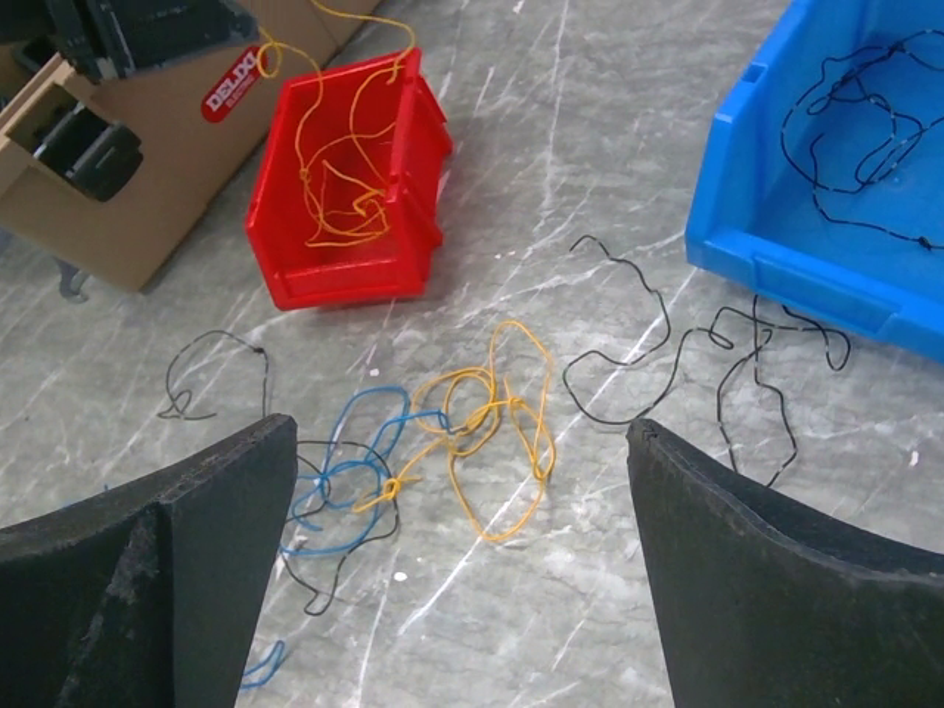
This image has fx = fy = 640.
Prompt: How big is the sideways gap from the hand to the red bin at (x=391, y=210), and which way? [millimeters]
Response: Maybe 55 millimetres left.

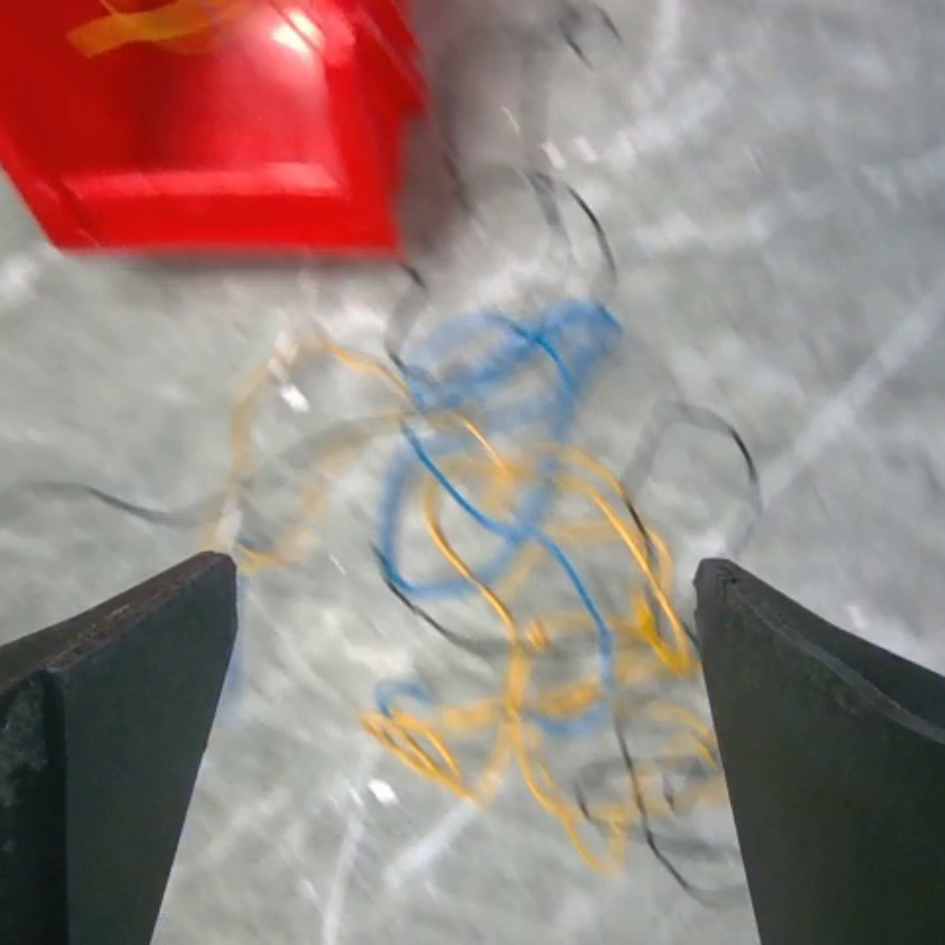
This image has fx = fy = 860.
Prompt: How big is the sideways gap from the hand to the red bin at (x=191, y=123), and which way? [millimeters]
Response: Maybe 103 millimetres left.

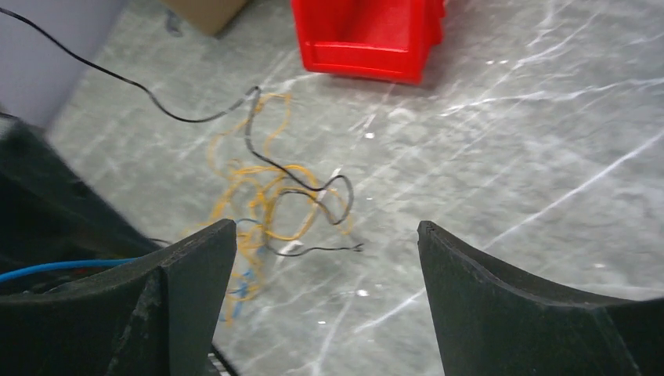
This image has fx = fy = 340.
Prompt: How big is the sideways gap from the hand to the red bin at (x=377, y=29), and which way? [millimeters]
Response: Maybe 45 millimetres right.

